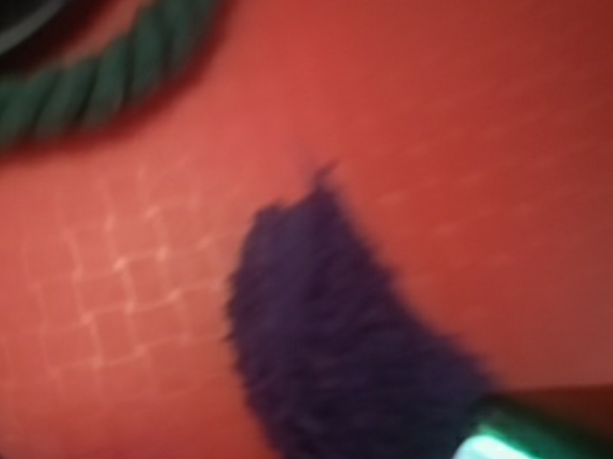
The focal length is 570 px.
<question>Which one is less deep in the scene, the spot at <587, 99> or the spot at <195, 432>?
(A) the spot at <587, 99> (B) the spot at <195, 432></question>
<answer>(B)</answer>
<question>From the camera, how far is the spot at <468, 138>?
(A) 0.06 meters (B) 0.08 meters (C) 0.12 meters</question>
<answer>(C)</answer>
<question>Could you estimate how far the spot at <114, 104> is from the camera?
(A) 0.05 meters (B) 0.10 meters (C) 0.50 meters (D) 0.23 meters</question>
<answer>(B)</answer>
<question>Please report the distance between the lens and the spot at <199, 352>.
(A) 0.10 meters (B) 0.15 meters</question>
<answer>(A)</answer>
